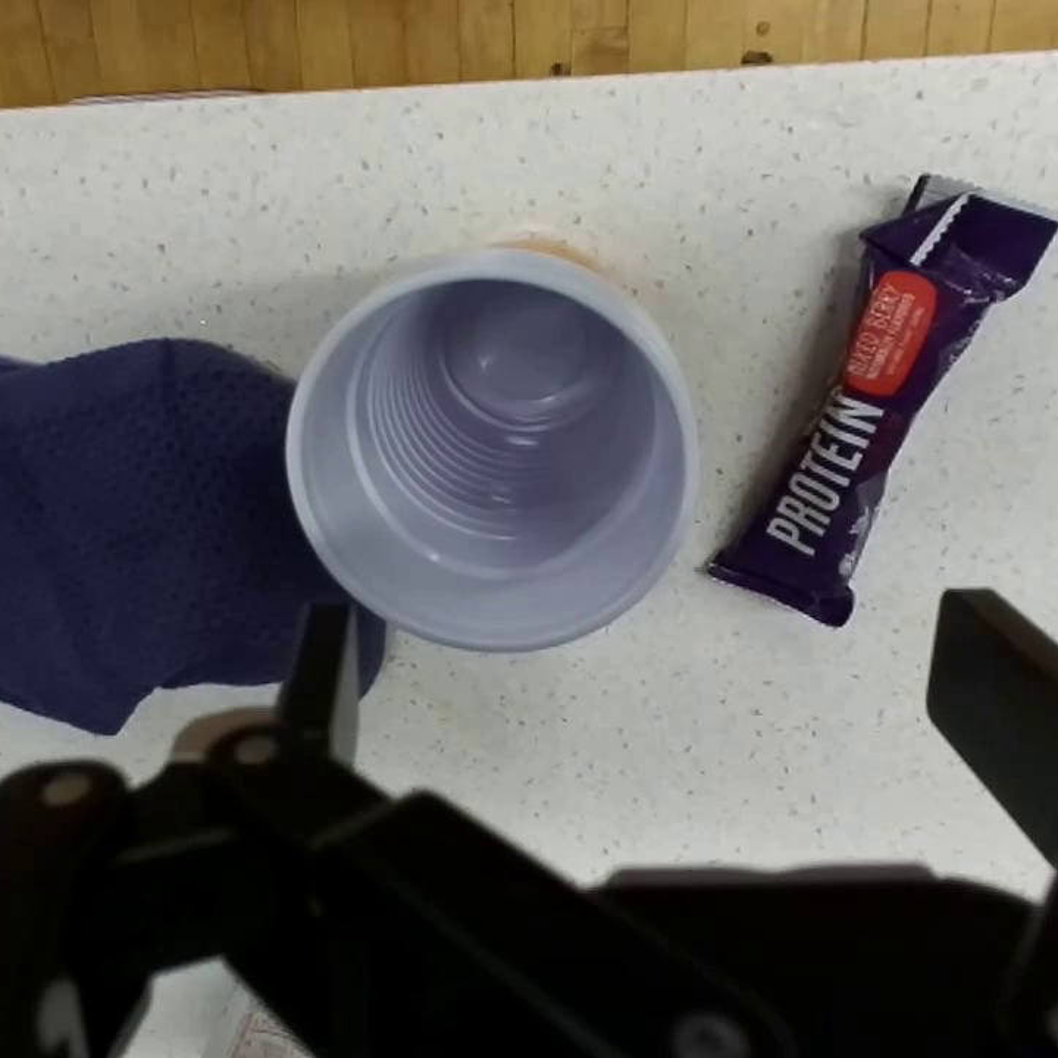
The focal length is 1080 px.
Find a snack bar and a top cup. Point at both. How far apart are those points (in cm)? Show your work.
Snack bar: at (858, 425), depth ~ 32.9 cm
Top cup: at (507, 425), depth ~ 35.5 cm
Gap across the image ~ 10.5 cm
Depth gap = 35.5 - 32.9 = 2.6 cm
Straight-line distance = sqrt(gap across the image**2 + depth gap**2) = sqrt(10.5**2 + 2.6**2) = 10.8 cm
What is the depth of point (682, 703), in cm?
41.0
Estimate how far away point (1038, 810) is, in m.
0.133
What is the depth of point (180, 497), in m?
0.353
